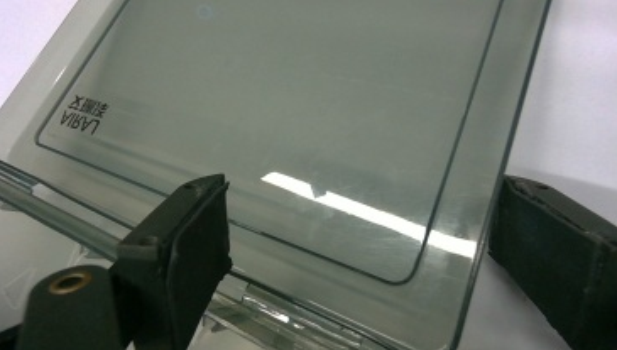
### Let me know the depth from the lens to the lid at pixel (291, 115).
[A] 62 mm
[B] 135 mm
[B]

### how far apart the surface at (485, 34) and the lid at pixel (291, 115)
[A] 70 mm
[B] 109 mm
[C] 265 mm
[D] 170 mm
[A]

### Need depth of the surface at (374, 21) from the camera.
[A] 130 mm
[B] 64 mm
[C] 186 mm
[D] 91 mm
[A]

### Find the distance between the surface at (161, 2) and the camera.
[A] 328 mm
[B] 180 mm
[B]

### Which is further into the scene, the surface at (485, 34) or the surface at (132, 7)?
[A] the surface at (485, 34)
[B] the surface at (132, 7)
[B]

